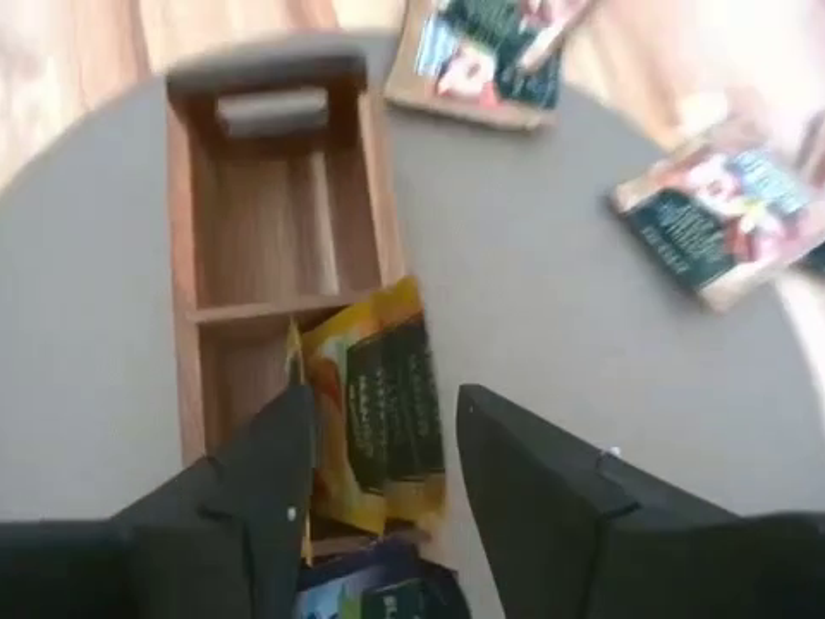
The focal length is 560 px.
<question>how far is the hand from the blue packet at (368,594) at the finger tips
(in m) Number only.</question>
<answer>0.077</answer>
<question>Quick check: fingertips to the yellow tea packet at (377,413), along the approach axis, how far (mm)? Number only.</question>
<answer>41</answer>
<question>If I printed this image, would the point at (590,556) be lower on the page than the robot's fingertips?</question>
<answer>yes</answer>
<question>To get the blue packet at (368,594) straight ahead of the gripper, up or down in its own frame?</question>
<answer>down</answer>
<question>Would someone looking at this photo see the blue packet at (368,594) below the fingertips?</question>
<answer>yes</answer>
